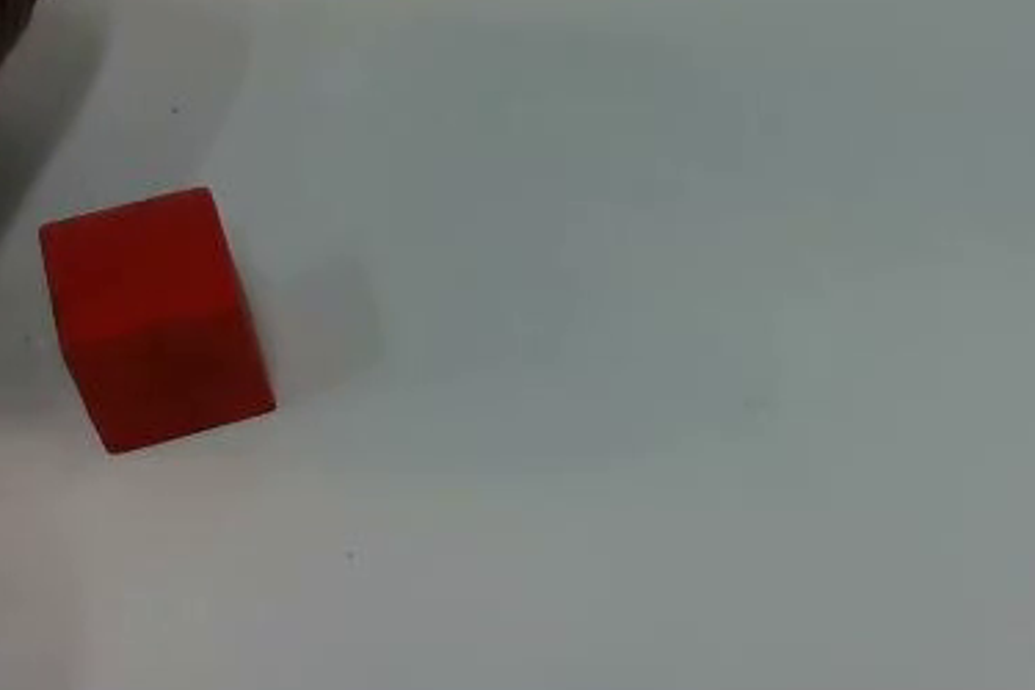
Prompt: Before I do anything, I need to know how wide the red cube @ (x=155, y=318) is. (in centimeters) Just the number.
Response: 5

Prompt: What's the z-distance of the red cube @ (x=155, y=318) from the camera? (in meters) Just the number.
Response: 0.46

